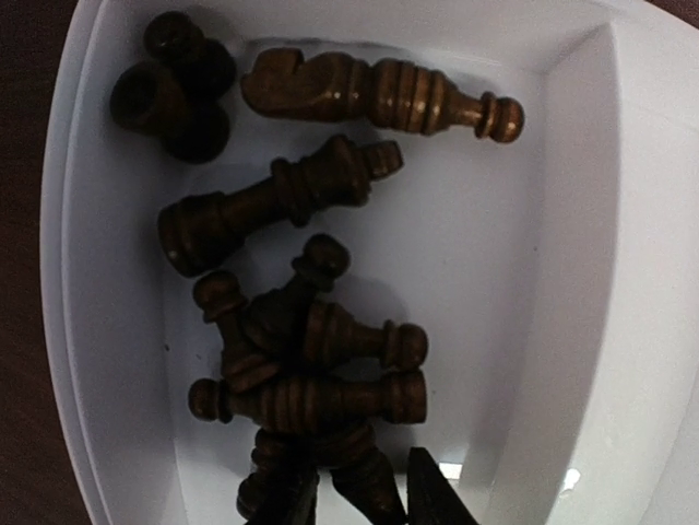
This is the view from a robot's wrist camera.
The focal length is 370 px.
Q1. Checking: how far is the surface at (272, 135) from my camera right now in cm?
A1. 8.5

Q2. The surface at (599, 503) — depth in cm?
A2. 9.8

Q3. Along the viewing direction, how far away is the surface at (317, 183) in cm?
A3. 7.4

Q4. Estimate the distance that separates the surface at (192, 389) and the surface at (317, 183). (in cm)
A4. 5.9

